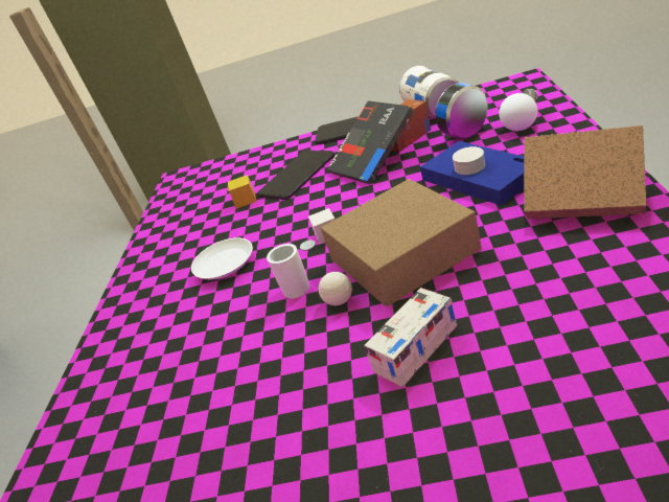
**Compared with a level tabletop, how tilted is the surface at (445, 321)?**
90°

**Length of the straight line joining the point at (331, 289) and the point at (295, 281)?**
65 millimeters

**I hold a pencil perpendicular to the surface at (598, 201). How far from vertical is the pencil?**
39°

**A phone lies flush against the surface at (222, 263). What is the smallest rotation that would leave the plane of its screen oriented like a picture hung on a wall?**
90°

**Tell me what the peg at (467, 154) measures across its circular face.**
43 millimeters

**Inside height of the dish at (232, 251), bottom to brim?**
11 millimeters

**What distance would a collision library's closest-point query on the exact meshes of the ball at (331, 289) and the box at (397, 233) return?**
14 millimeters

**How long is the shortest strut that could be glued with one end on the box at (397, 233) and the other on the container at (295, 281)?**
43 millimeters

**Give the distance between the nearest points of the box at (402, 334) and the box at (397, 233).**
45 millimeters

